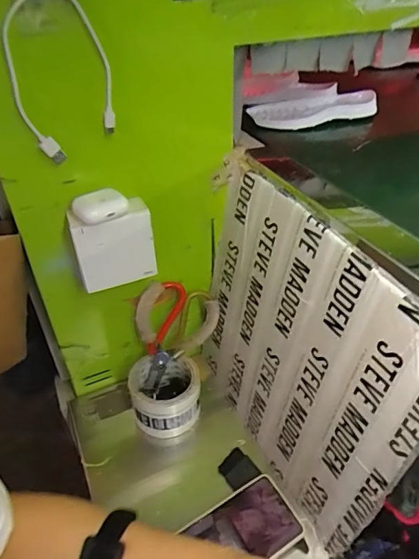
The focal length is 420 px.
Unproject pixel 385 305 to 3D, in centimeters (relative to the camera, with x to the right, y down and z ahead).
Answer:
(14.2, 2.1, 33.7)

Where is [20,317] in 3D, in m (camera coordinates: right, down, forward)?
(-0.243, 0.049, 0.543)

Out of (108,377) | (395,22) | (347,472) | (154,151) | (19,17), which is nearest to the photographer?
(19,17)

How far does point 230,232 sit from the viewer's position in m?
0.540

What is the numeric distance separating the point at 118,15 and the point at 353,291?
1.303 feet

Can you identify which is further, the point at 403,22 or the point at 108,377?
the point at 108,377

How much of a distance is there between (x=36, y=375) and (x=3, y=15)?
0.512m

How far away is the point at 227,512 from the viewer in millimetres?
498

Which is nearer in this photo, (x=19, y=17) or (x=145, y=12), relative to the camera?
(x=19, y=17)

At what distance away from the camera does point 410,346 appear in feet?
1.056

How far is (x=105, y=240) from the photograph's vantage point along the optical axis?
45.2cm

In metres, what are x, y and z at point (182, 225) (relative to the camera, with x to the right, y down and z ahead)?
(-0.036, -0.072, 0.551)

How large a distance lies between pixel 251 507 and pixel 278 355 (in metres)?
0.182

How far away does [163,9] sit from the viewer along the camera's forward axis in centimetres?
42.7

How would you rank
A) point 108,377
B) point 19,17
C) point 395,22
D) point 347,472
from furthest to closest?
point 108,377, point 395,22, point 347,472, point 19,17

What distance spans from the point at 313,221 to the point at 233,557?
0.997ft

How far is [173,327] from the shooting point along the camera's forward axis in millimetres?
618

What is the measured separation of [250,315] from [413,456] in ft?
0.801

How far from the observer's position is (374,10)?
0.492 meters

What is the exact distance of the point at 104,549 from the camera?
1.184 feet

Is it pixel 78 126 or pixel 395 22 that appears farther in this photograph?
pixel 395 22

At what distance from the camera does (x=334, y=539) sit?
18.23 inches

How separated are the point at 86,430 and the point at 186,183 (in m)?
0.427
